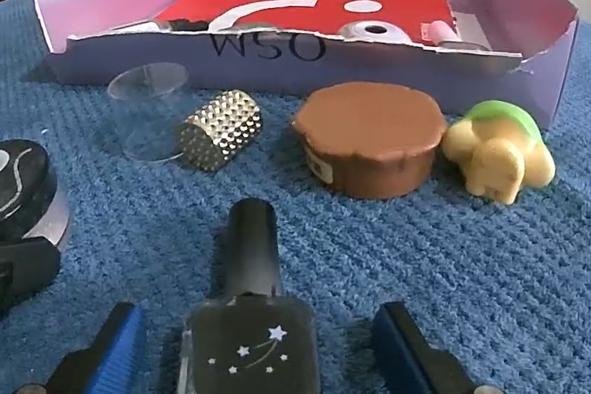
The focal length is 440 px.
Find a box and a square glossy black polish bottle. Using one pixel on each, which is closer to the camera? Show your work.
Box: at (504, 6), depth ≈ 28.5 cm
Square glossy black polish bottle: at (250, 351), depth ≈ 10.1 cm
Depths: 10.1 < 28.5
Closer: square glossy black polish bottle
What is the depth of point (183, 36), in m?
0.21
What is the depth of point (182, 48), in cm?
22.2
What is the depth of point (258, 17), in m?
0.34
